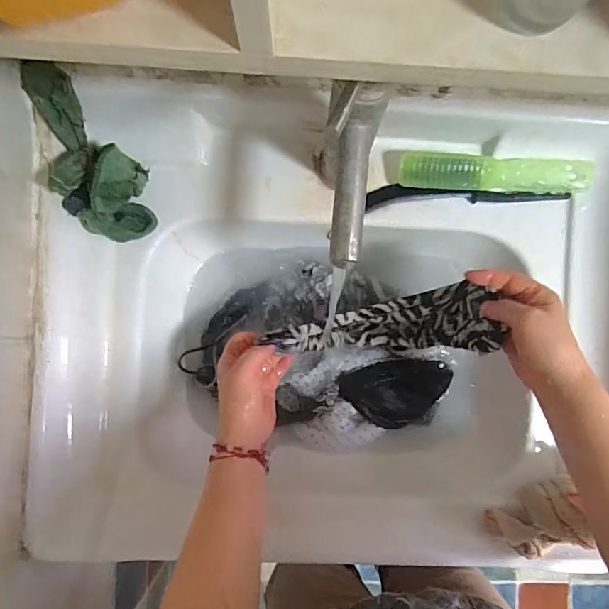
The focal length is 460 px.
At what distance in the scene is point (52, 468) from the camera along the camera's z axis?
443 mm

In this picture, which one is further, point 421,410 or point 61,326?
point 421,410

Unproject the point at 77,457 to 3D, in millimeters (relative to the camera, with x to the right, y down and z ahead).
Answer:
(-226, 154, 452)

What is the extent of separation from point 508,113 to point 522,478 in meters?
0.377

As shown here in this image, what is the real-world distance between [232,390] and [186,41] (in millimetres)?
284

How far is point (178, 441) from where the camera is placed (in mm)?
530

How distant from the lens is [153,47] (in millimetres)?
252

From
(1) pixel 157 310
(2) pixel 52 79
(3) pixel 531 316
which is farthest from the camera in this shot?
(1) pixel 157 310

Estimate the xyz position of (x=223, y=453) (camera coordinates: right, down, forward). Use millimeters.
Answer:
(-74, 138, 412)

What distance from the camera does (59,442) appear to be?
0.449m

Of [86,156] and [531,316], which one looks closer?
[531,316]

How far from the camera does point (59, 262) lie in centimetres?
47.0

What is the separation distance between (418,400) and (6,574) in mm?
461

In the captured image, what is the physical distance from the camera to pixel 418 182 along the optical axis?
1.633 ft

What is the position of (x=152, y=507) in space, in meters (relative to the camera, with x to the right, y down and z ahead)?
(-0.164, 0.220, 0.483)

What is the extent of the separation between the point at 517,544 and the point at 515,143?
0.418m

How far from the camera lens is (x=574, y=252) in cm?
49.6

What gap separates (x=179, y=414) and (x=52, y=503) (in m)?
0.153

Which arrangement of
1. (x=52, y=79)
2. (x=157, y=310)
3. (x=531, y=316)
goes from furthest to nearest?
(x=157, y=310) → (x=52, y=79) → (x=531, y=316)

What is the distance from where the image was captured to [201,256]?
0.549 meters

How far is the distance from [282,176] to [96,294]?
22.9cm

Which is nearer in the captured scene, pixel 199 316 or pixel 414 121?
pixel 414 121

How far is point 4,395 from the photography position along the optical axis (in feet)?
1.356
